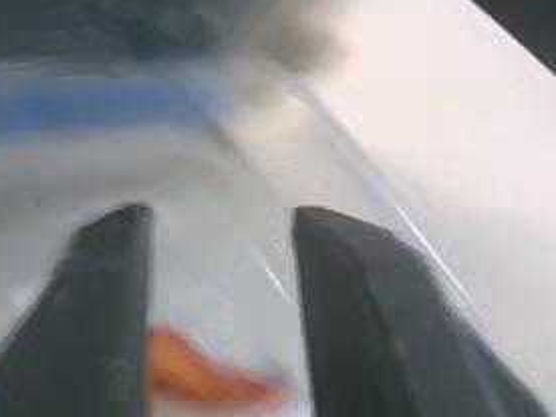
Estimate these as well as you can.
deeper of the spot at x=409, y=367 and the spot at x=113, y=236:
the spot at x=113, y=236
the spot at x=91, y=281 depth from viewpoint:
8 cm
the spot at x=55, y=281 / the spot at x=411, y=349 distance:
4 cm
